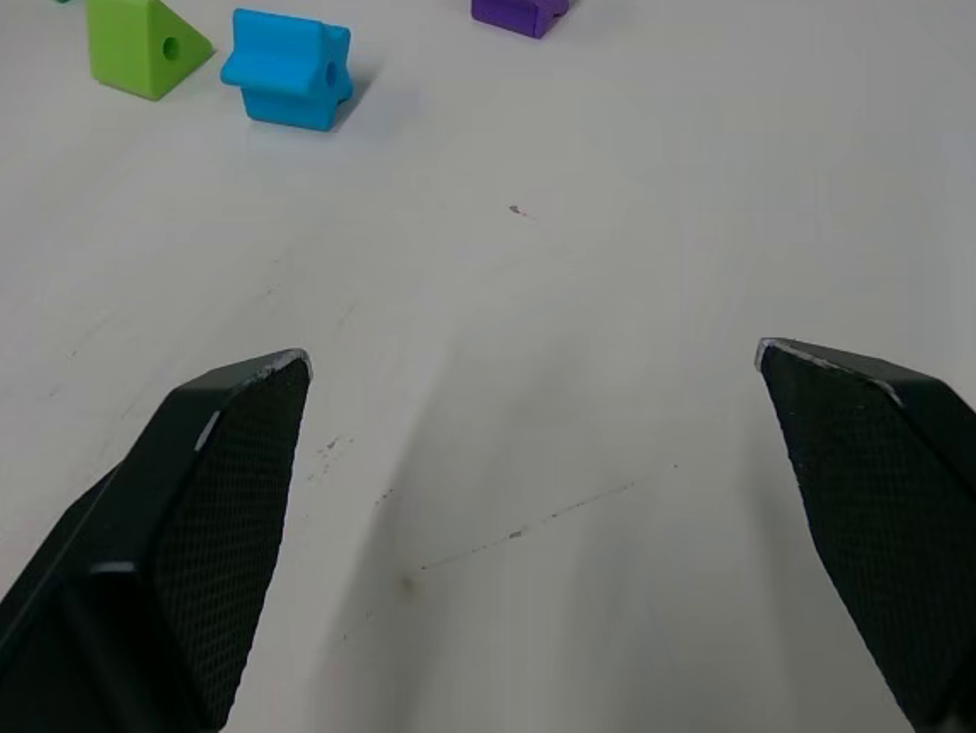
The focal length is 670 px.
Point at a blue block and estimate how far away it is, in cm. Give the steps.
Position in the image: (288, 67)
Edges: (227, 60), (350, 81)
Apparent size = sqrt((350 - 227)^2 + (81 - 60)^2) = 125 px
Actual size ≈ 3.7 cm
Distance from the camera = focal length * actual size / apparent size = 670 * 3.7 / 125 = 19.8 cm
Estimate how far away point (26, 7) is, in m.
0.273
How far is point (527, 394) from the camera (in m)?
0.152
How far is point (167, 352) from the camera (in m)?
0.163
